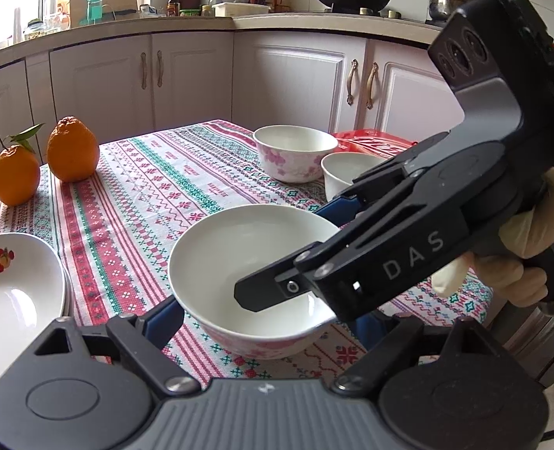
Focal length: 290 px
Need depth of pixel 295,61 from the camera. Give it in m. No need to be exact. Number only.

0.90

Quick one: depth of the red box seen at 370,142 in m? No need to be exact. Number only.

0.60

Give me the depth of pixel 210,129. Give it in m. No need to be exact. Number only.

0.54

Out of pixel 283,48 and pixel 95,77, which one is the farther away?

pixel 283,48

